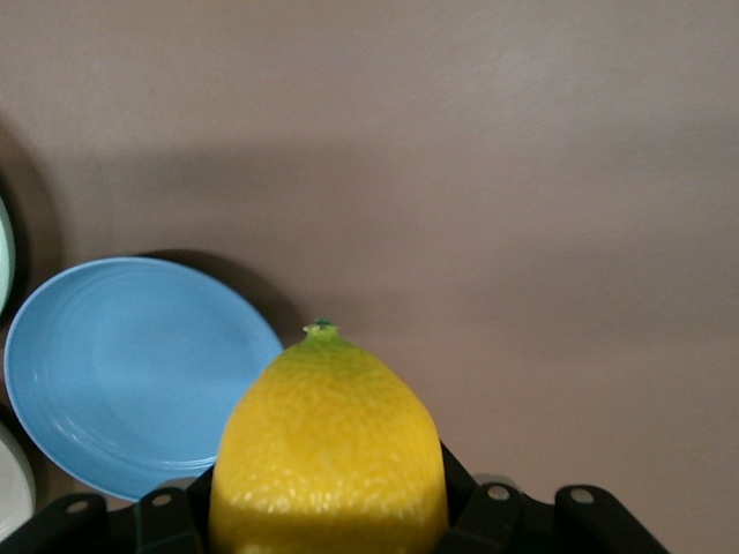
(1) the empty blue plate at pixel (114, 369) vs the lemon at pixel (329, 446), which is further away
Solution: That would be the empty blue plate.
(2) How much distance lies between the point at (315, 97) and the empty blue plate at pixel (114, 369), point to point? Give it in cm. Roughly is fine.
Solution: 24 centimetres or so.
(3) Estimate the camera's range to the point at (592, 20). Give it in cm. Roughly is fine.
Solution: The camera is 26 centimetres from the point at (592, 20).
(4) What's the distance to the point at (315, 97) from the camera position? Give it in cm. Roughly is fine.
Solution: About 27 centimetres from the camera.
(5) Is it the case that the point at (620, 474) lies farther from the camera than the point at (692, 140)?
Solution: yes
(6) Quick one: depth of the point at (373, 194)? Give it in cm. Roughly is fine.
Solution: The depth is 29 centimetres.
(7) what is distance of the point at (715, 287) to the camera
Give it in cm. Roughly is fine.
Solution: It's roughly 31 centimetres from the lens.
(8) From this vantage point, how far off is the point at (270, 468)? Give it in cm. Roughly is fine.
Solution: Looks like 9 centimetres.
